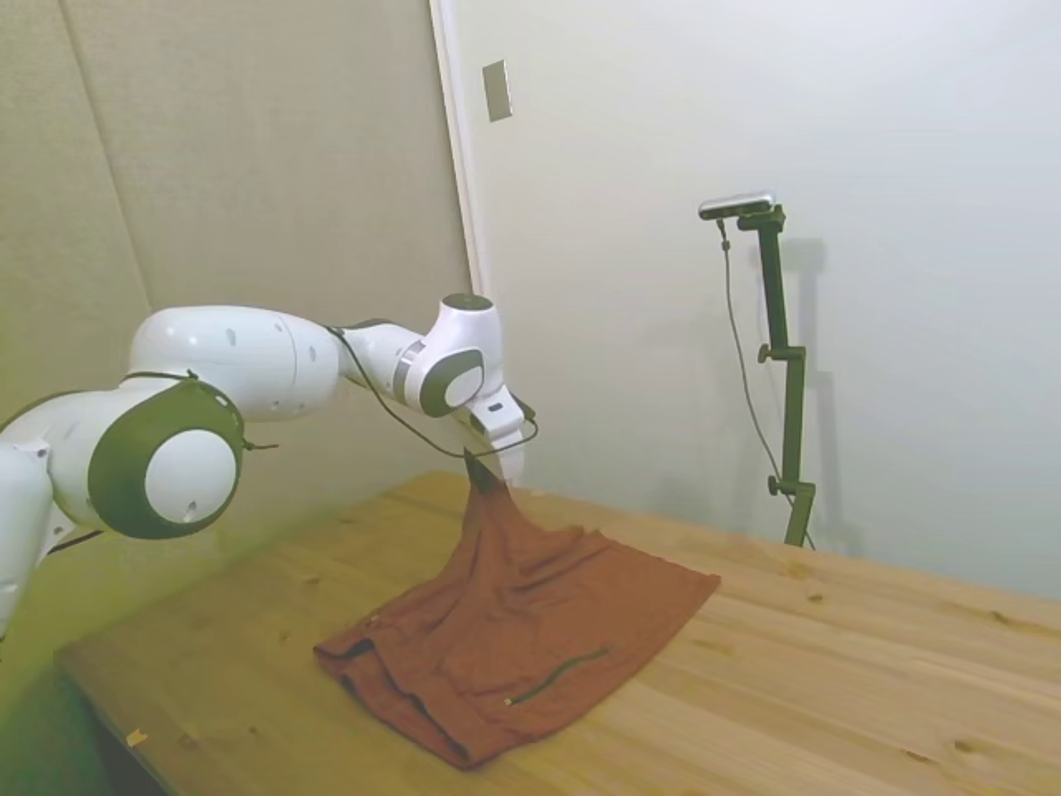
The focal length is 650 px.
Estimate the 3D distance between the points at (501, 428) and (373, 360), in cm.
19.5
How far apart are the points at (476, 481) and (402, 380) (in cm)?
28.3
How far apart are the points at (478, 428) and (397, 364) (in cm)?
15.5
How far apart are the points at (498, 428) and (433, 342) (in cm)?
15.5
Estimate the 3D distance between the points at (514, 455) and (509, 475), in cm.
3.2
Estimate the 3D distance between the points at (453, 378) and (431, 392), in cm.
3.1
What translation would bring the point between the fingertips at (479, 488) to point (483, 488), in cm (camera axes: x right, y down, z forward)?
0.6, -0.1, -0.9
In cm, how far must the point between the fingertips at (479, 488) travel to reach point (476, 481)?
3.1
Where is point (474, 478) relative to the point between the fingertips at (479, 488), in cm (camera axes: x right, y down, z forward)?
-0.6, -2.0, -2.6
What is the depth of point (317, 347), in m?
0.616
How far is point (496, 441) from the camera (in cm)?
90.4
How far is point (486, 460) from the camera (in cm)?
95.7
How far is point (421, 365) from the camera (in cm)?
80.2
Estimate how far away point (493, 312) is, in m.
0.865
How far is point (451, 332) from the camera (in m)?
0.828
